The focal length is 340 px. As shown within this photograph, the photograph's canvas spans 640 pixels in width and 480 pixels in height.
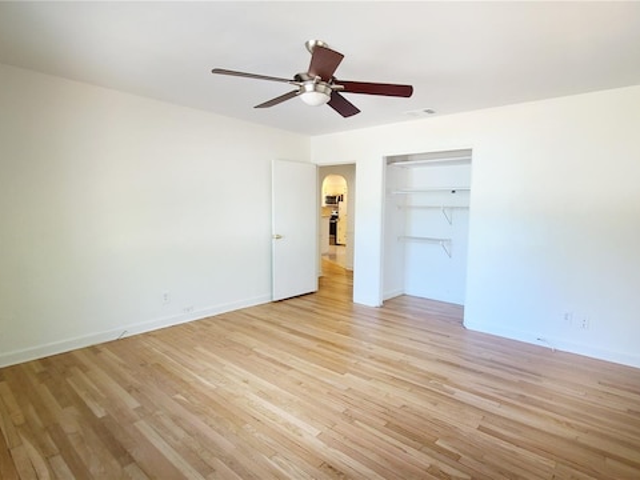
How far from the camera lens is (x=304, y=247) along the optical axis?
546 cm

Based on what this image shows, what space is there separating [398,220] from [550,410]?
347 cm

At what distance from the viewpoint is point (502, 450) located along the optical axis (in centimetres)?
192

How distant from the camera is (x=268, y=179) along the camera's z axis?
16.5 feet

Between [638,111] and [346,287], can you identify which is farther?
[346,287]

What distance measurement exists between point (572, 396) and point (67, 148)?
15.7ft

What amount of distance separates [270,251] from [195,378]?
2444 millimetres

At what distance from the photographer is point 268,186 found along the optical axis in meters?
5.05

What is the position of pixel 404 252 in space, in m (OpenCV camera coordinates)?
(1.42, 0.21, 5.51)

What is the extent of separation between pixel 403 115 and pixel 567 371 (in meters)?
3.11

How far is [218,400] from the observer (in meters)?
2.58

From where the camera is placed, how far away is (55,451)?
213 cm

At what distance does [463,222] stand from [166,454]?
434 cm

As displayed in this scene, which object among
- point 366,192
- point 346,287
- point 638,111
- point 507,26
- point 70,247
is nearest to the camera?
point 507,26

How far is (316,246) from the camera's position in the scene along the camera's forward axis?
18.5 ft

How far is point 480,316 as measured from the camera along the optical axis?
3774 millimetres

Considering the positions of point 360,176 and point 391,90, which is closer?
point 391,90

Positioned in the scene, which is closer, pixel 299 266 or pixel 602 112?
pixel 602 112

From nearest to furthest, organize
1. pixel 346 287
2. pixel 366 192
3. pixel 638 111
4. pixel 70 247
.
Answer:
pixel 638 111
pixel 70 247
pixel 366 192
pixel 346 287

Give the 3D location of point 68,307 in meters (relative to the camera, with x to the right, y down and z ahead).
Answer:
(-2.36, 0.64, 3.52)

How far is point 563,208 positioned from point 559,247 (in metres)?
0.38

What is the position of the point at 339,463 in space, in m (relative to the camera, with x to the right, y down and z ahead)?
(0.12, 1.24, 1.90)

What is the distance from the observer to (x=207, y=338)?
12.4ft
